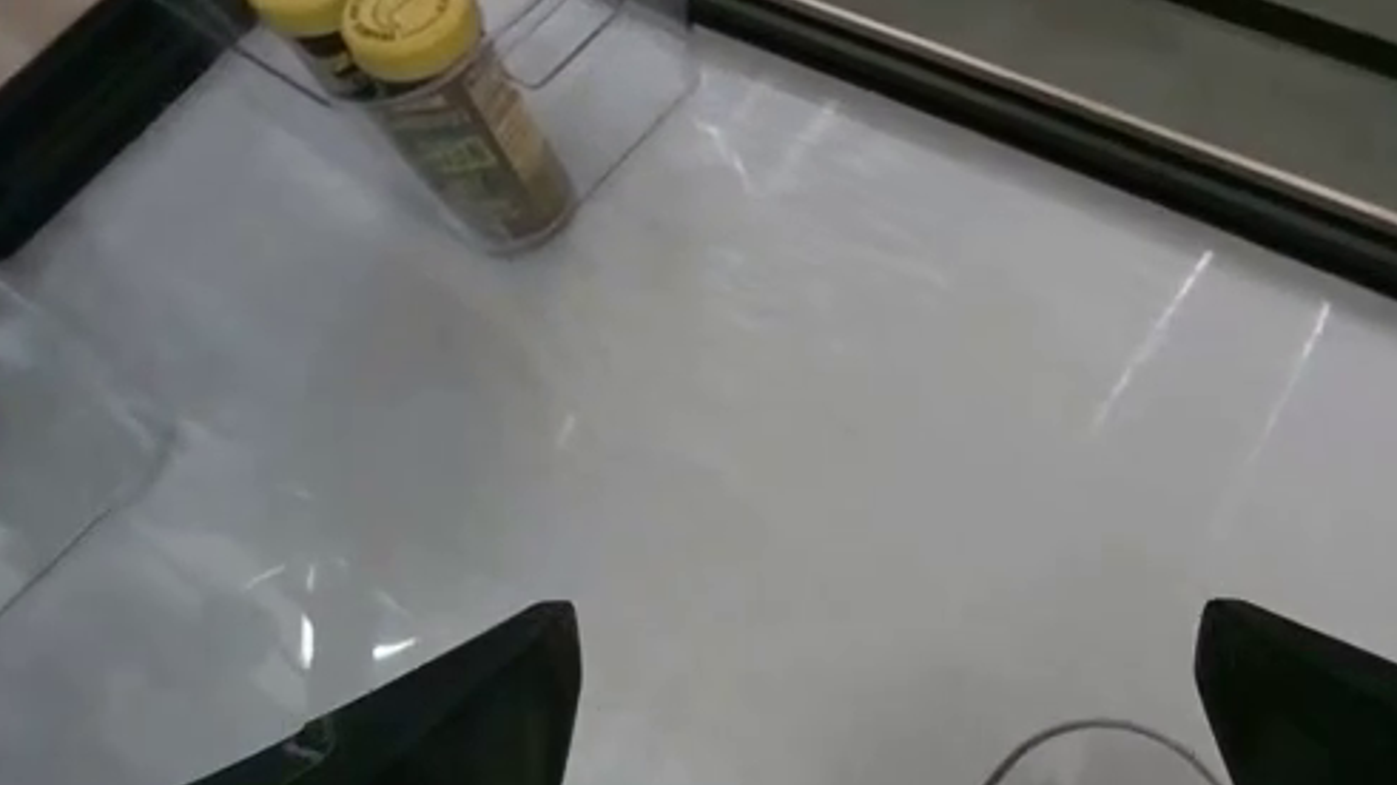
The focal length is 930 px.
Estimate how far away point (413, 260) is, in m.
0.437
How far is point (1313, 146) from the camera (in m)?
1.376
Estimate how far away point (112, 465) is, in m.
0.413
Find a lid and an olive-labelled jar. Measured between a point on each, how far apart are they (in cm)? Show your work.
Lid: pixel (419, 52), depth: about 32.8 cm
Olive-labelled jar: pixel (450, 115), depth: about 35.4 cm
Offset across the image: about 1.2 cm
Depth offset = 35.4 - 32.8 = 2.6 cm
Distance = sqrt(offset across the image^2 + depth offset^2) = sqrt(1.2^2 + 2.6^2) = 2.9 cm
